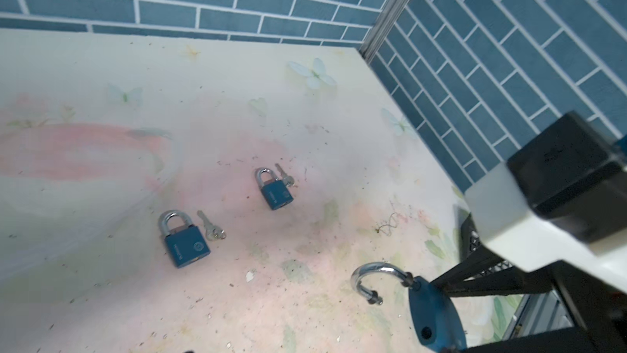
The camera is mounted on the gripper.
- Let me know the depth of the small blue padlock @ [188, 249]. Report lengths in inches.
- It's about 11.7 inches away.
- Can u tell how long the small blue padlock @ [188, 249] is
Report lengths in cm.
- 6.9 centimeters.
